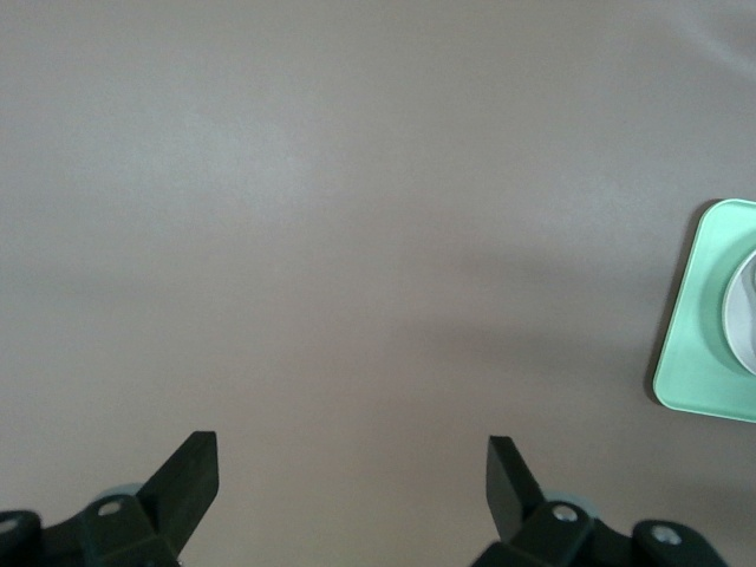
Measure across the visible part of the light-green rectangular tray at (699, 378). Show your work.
Physical size ~ 25.4 cm
Opposite edges: (704, 214), (704, 414)
Size in pixels = 414 - 214 = 200 px
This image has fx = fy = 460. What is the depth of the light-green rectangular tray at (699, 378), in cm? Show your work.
Distance = focal length * physical size / size in pixels = 460 * 25.4 / 200 = 58.4 cm
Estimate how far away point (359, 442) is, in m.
0.591
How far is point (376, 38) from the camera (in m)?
0.516
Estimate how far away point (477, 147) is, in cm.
53.5
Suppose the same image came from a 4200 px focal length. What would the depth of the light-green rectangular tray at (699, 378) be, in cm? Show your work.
Distance = focal length * physical size / size in pixels = 4200 * 25.4 / 200 = 533.4 cm
